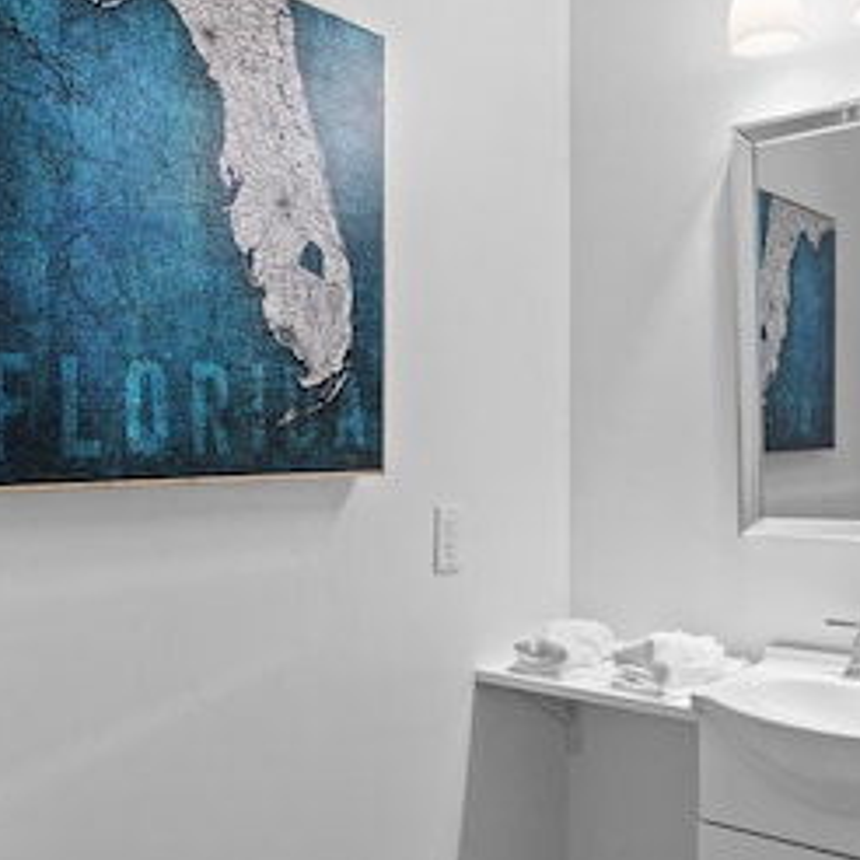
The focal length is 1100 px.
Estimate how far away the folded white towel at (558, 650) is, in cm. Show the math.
Edge pixels: (513, 659), (614, 635)
Physical size ≈ 19.2 cm
Apparent size = sqrt((614 - 513)^2 + (659 - 635)^2) = 104 px
Depth = focal length * physical size / apparent size = 1100 * 19.2 / 104 = 203.1 cm
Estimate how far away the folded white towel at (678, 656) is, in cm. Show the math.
Edge pixels: (613, 665), (728, 654)
Physical size ≈ 20.1 cm
Apparent size = sqrt((728 - 613)^2 + (665 - 654)^2) = 116 px
Depth = focal length * physical size / apparent size = 1100 * 20.1 / 116 = 190.6 cm
